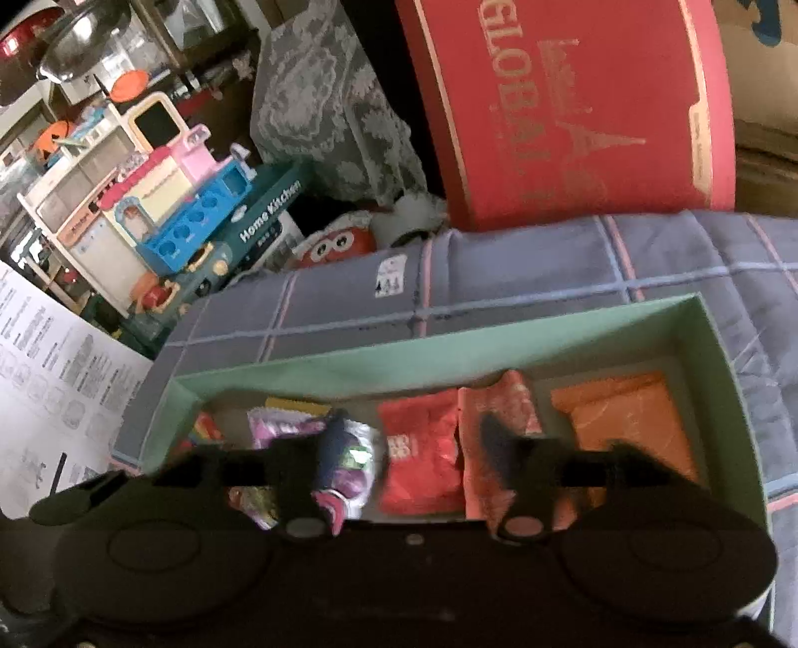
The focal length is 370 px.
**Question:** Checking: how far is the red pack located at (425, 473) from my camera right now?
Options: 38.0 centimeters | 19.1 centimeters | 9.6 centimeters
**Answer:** 19.1 centimeters

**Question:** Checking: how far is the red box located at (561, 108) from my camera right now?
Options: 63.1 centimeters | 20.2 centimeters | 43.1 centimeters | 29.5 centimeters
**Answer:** 29.5 centimeters

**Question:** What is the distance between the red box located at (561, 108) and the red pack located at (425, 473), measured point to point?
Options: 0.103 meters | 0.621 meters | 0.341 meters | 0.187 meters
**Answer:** 0.341 meters

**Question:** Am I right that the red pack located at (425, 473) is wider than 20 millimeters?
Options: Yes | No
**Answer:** Yes

